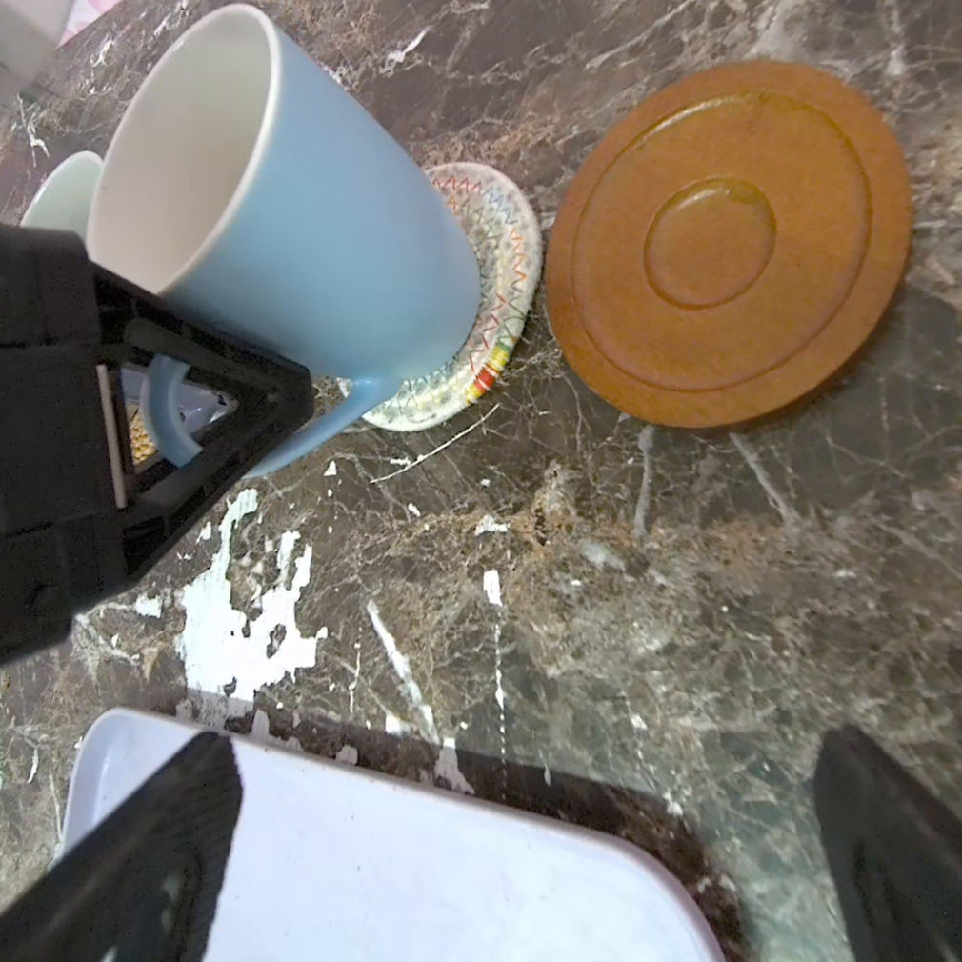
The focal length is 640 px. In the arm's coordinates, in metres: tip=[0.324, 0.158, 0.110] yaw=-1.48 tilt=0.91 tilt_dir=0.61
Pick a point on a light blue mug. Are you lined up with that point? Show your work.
Light blue mug: at (270, 214)
Going straight down, the gripper lands at: (715, 688)
Error right in the picture ≈ -0.065 m
Error up in the picture ≈ 0.105 m
Picture right, in the arm's axes = (cos(yaw), sin(yaw)) = (cos(-1.48), sin(-1.48)) = (0.091, -0.996)
Picture up, in the arm's axes = (-sin(yaw), cos(yaw)) = (0.996, 0.091)
Move = error right × picture right + error up × picture up = -0.065 × (0.091, -0.996) + 0.105 × (0.996, 0.091) = (0.099, 0.074) m
New position = tip + move = (0.324, 0.158) + (0.099, 0.074) = (0.423, 0.232) m
Distance to move = √(0.099² + 0.074²) = 0.124 m
Lined up (within 0.02 m)? 0.124 ≥ 0.02, so no
